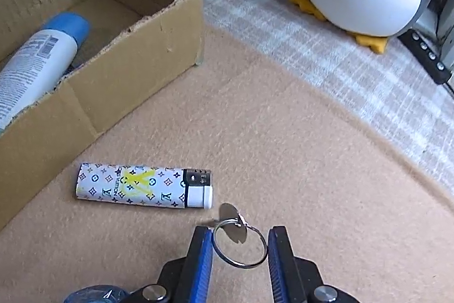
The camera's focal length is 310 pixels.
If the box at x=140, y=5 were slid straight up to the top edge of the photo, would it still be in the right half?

no

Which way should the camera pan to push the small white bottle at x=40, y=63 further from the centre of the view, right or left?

right

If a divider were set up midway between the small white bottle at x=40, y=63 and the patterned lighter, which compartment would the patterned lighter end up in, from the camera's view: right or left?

right

